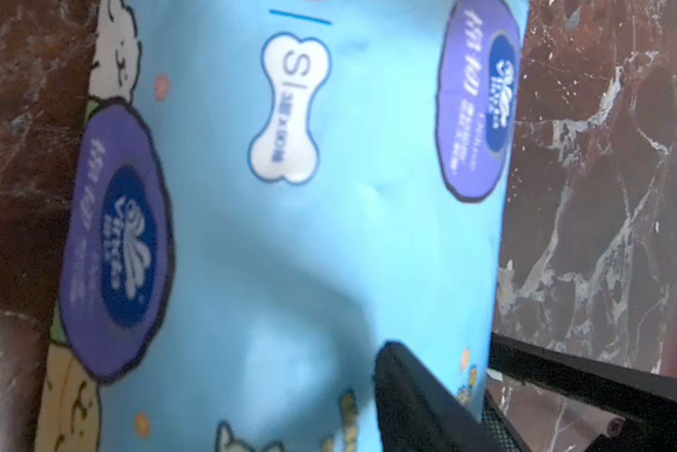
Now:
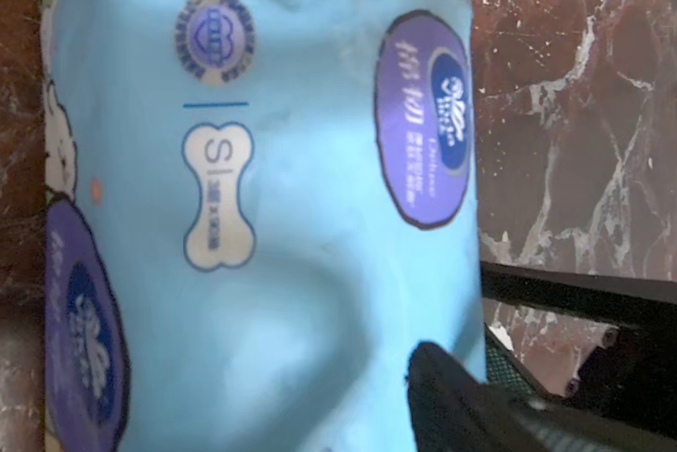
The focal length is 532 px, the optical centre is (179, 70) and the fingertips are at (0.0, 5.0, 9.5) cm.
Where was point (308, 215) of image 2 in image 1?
[367, 150]
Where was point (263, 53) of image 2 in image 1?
out of view
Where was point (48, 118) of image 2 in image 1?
[103, 26]
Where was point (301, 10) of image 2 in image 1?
out of view
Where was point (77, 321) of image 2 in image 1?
[114, 223]
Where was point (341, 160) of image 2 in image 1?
[404, 105]
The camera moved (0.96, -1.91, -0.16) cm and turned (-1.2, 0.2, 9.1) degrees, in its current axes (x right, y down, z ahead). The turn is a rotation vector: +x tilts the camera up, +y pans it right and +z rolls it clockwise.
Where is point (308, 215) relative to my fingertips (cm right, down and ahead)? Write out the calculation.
Same point in image 1: (367, 150)
Lens distortion: small
Without the rotation = (367, 150) rotated by (1.2, -0.2, -9.1) degrees = (374, 108)
Shift in y = 108 - 215 = -107 px
Pixels from centre = 108 - 70 = 38 px
Depth = (focal length * move down - pixels from centre * move ahead) / shift = (532 * (-1.91) - 38 * (-0.16)) / (-107) = (-1016.12 - (-6.08)) / (-107) = -1010.04 / (-107) = 9.4 cm
Right of the camera: about 2.3 cm
Down from the camera: about 2.4 cm
From the fingertips = (right, down, depth) - fingertips = (2.3, 2.4, 9.4) - (0.0, 5.0, 9.5) = (2.3, -2.6, -0.1) cm
Between the fingers? no
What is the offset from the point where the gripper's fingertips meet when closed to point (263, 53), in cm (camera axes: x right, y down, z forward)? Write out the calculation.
Same point in image 1: out of view, so can't triangulate
Depth by eye: about 9.7 cm
Right of the camera = (x - centre x) * depth / focal length = (263 - 179) * 9.7 / 532 = 1.5 cm
Down from the camera = (y - centre y) * depth / focal length = (53 - 70) * 9.7 / 532 = -0.3 cm
From the fingertips = (right, down, depth) - fingertips = (1.5, -0.3, 9.7) - (0.0, 5.0, 9.5) = (1.5, -5.3, 0.2) cm
Between the fingers? no
